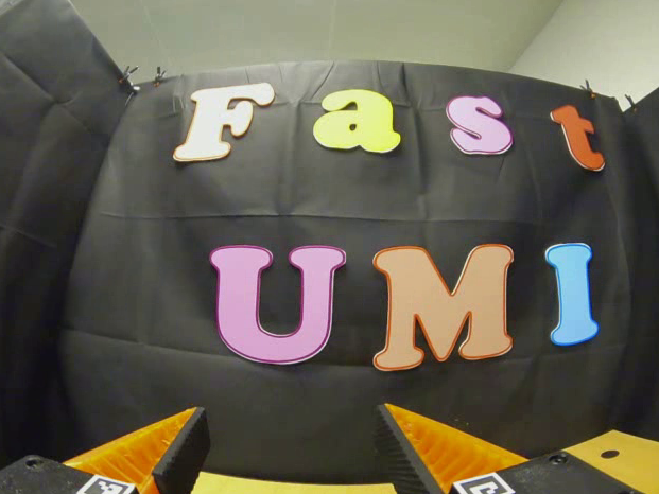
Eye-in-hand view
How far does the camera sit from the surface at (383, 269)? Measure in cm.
Maybe 69.9 cm.
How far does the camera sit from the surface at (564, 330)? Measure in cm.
Maybe 63.9 cm.
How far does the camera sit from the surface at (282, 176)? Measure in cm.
Maybe 79.9 cm.
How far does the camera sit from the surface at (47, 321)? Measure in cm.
Maybe 57.6 cm.
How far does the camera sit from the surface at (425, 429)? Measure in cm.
Maybe 11.8 cm.
